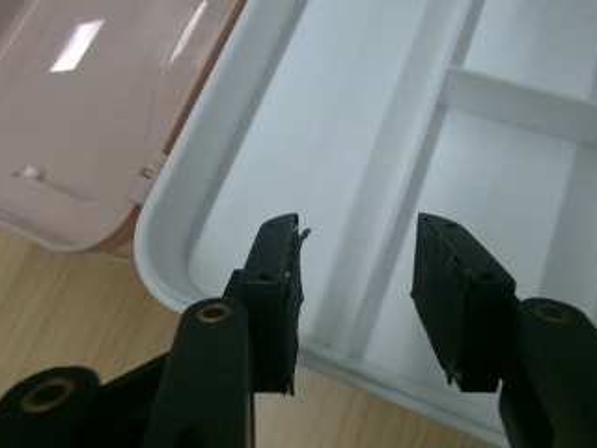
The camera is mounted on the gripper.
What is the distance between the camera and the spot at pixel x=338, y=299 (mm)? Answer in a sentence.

It's 145 mm away.

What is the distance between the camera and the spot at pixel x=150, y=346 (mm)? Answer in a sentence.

It's 258 mm away.

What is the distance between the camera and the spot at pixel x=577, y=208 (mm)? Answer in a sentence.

It's 140 mm away.

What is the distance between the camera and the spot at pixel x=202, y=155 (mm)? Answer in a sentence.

It's 147 mm away.

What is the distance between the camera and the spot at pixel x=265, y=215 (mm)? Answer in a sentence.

It's 154 mm away.

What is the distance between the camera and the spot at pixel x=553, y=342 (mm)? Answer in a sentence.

It's 59 mm away.

